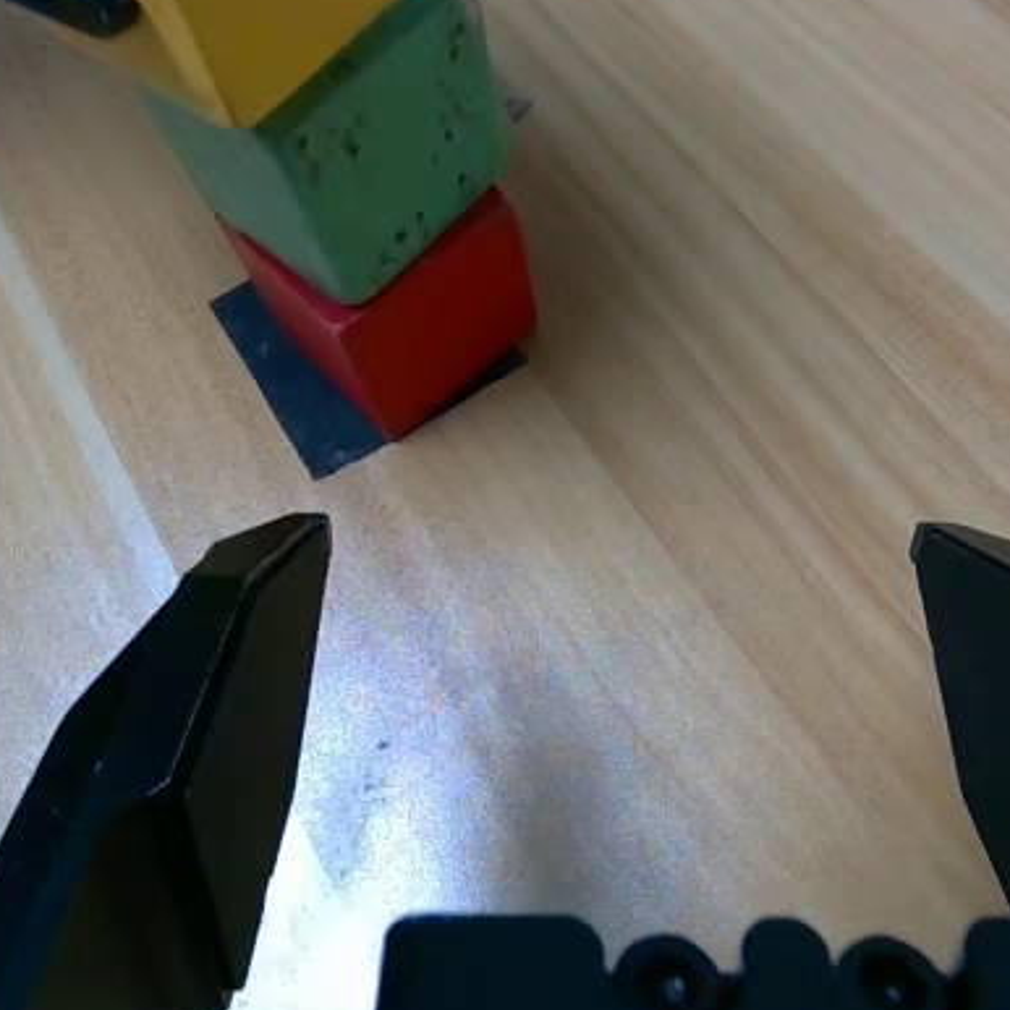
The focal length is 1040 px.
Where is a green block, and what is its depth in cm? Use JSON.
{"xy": [354, 137], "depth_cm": 15.0}
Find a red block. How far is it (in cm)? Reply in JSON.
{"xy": [409, 320], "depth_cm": 18.4}
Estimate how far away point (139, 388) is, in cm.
22.0
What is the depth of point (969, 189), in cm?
21.5
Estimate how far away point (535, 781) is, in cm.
17.4
